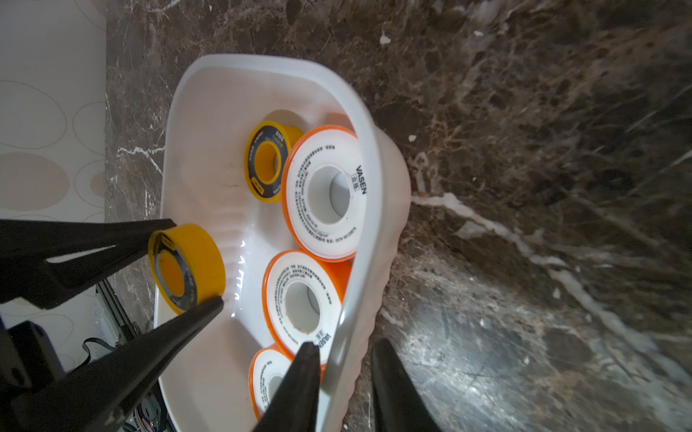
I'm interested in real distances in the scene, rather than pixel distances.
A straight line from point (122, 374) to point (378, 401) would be 11.1 centimetres long.
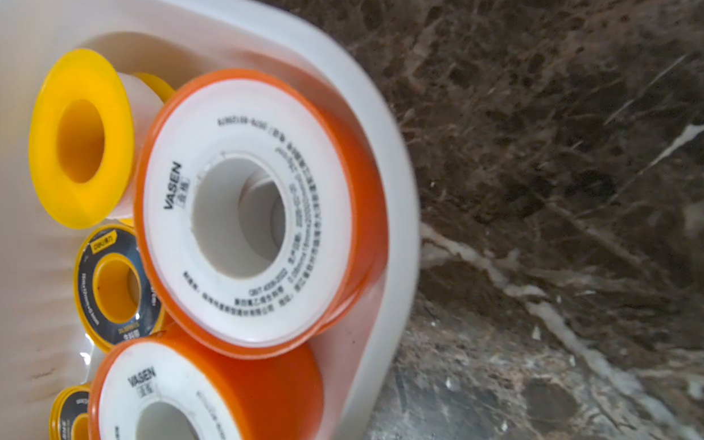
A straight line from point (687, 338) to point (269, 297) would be 12.3 centimetres long.
